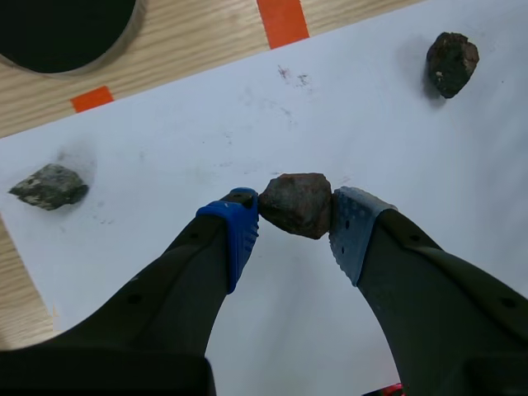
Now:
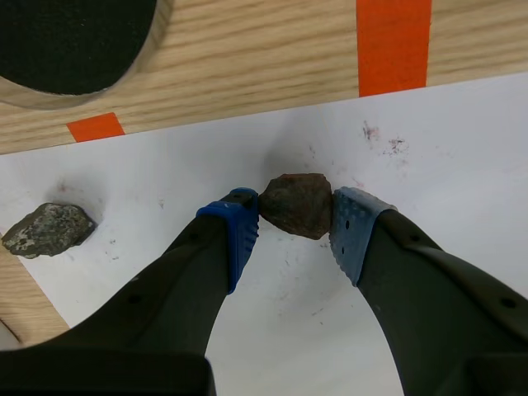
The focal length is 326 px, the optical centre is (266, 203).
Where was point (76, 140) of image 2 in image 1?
[76, 111]
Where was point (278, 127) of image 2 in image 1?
[223, 78]
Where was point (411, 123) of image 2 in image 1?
[308, 62]
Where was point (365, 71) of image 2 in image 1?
[270, 32]
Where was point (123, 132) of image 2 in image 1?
[112, 99]
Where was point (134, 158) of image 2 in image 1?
[120, 119]
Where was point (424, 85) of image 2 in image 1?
[308, 36]
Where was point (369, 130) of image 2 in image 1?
[283, 71]
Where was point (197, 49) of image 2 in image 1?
[163, 33]
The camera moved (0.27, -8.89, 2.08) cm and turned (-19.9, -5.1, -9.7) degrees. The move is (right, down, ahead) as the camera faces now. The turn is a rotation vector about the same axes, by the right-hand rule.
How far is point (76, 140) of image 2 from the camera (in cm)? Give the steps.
In image 1: (76, 111)
Lens distortion: small
With the camera's turn undone = (76, 111) rotated by (19.9, 5.1, 9.7) degrees = (111, -57)
Disparity in y = -57 - 140 = -197 px
Pixels from centre = -57 - 203 = -260 px
Depth = (focal length * move down - pixels from centre * move ahead) / disparity = (326 * (-8.89) - (-260) * 2.08) / (-197) = (-2898.14 - (-540.8)) / (-197) = -2357.34 / (-197) = 12.0 cm
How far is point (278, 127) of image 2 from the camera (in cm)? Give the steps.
In image 1: (223, 78)
Lens distortion: small
With the camera's turn undone = (223, 78) rotated by (19.9, 5.1, 9.7) degrees = (284, -82)
Disparity in y = -82 - 127 = -209 px
Pixels from centre = -82 - 203 = -285 px
Depth = (focal length * move down - pixels from centre * move ahead) / disparity = (326 * (-8.89) - (-285) * 2.08) / (-209) = (-2898.14 - (-592.8)) / (-209) = -2305.34 / (-209) = 11.0 cm
